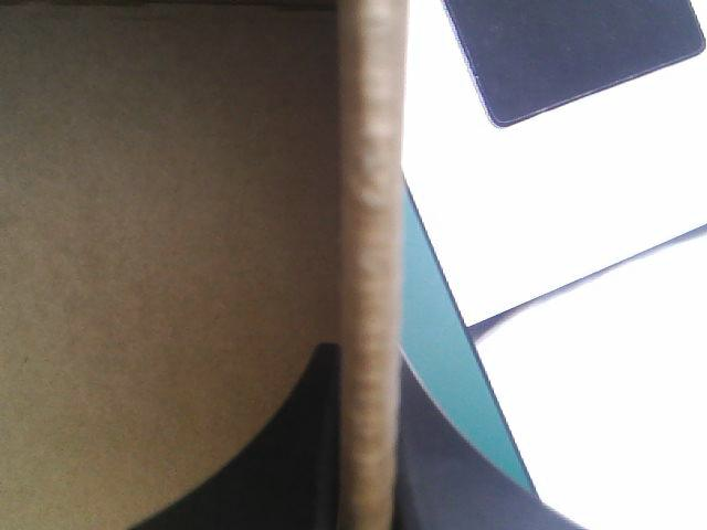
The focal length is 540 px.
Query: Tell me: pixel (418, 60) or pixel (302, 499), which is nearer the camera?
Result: pixel (302, 499)
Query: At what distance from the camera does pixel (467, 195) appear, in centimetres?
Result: 27.8
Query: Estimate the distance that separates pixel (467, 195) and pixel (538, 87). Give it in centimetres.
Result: 7.0
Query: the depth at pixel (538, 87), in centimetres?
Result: 28.8
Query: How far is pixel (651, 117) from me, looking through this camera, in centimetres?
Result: 30.2
